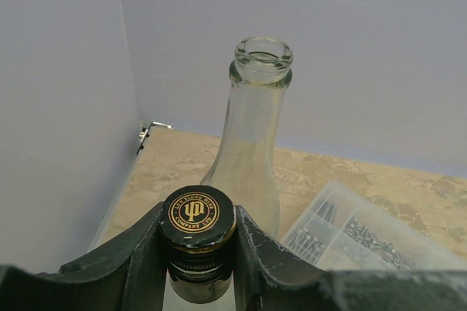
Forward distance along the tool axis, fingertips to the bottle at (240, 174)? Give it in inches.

1.8

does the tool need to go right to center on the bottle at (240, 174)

Yes

